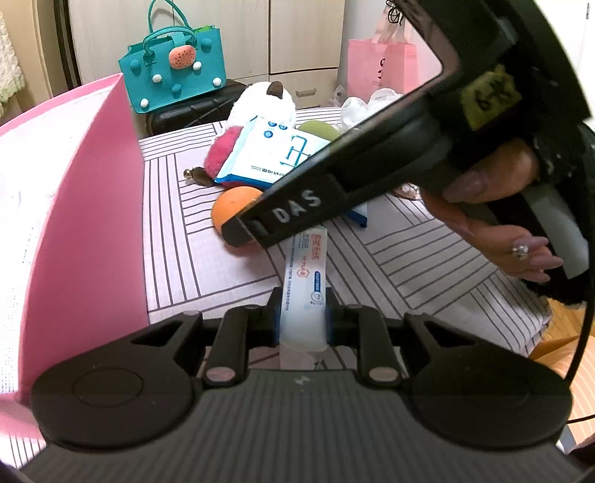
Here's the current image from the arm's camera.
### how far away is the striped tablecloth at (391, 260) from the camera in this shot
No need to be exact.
20 cm

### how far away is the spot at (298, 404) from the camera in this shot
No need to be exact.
5 cm

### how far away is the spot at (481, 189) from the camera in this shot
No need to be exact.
10 cm

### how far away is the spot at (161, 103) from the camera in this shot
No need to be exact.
69 cm

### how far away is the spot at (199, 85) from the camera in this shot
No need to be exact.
71 cm

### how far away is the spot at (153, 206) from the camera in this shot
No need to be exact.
23 cm

